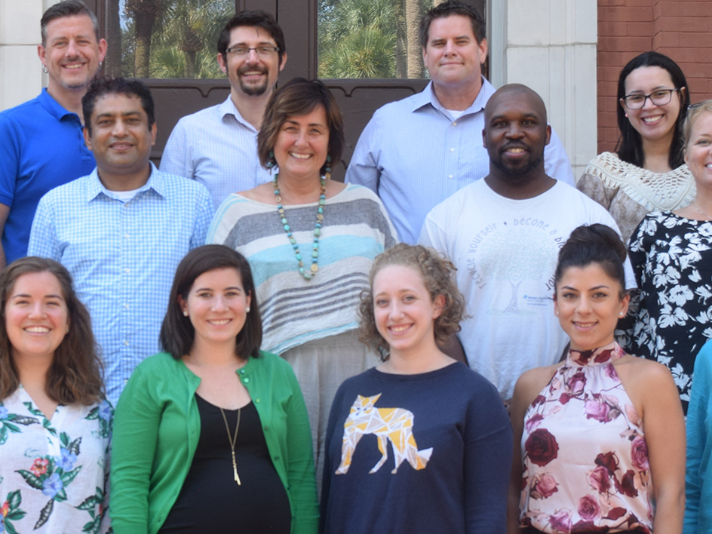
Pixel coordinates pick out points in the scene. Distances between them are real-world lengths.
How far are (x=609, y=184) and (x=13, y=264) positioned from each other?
2165 millimetres

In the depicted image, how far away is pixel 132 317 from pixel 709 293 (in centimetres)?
182

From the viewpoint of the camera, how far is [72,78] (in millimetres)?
4203

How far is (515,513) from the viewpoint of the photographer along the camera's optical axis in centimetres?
312

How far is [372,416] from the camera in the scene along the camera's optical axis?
9.85 ft

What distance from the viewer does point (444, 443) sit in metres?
2.93

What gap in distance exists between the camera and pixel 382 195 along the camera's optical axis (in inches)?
164

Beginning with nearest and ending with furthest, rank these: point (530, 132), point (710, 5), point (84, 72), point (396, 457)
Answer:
point (396, 457) → point (530, 132) → point (84, 72) → point (710, 5)

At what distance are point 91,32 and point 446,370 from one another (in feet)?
7.19

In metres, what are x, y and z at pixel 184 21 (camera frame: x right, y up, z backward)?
(-1.05, 1.50, -6.51)

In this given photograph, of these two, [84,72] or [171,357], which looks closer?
[171,357]

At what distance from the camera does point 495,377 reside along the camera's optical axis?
134 inches

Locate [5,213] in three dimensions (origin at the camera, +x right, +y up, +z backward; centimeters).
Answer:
(-132, 20, -396)

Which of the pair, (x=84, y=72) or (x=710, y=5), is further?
(x=710, y=5)

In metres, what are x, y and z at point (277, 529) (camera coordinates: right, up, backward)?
(-0.22, -0.74, -2.99)

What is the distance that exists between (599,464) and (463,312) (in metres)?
0.62

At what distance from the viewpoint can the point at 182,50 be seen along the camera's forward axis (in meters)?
6.50

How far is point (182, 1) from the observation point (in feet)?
21.3

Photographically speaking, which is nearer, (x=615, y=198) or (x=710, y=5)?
(x=615, y=198)

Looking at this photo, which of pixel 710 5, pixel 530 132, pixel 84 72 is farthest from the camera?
pixel 710 5

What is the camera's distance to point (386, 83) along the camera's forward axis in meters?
6.52

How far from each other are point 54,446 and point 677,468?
1.71 m

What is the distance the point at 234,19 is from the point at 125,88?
0.79 meters
